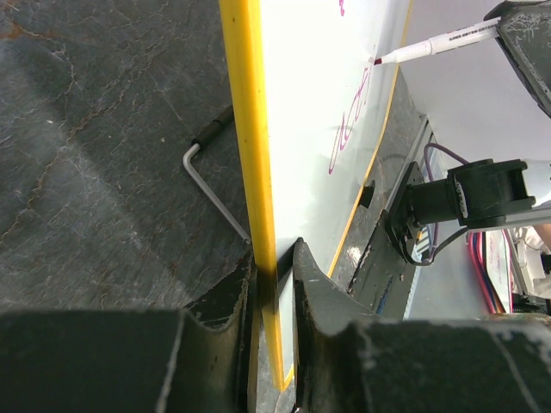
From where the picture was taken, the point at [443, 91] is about 0.68 m away.
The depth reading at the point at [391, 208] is 0.48 m.
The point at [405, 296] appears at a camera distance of 0.46 m.
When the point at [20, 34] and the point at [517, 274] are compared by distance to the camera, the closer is the point at [20, 34].
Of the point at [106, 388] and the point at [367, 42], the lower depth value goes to the point at [106, 388].
